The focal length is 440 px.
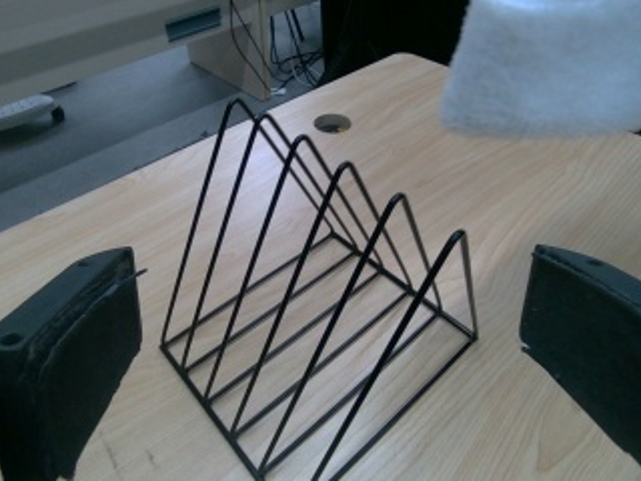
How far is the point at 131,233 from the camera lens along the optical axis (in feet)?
1.387

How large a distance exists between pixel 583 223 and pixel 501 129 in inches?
9.37

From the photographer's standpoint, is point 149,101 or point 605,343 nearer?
point 605,343

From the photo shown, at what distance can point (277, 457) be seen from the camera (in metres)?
0.283

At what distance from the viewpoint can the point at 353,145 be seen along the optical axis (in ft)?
1.761

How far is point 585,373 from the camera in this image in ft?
0.268

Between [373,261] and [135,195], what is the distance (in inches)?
10.59

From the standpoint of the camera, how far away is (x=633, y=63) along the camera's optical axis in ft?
0.796

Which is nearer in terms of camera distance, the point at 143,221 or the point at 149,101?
the point at 143,221

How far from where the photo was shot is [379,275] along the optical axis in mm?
395

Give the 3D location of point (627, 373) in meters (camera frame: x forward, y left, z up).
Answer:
(0.073, -0.049, -0.021)

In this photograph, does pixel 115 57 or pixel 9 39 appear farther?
pixel 115 57

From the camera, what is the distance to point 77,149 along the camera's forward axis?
5.111 ft

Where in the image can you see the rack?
(329, 331)

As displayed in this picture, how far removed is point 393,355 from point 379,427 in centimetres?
5.4

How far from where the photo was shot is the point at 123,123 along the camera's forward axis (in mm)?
1685

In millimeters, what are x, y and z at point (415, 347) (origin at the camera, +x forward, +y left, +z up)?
(344, -73, -83)

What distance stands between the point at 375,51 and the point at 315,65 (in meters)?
0.540
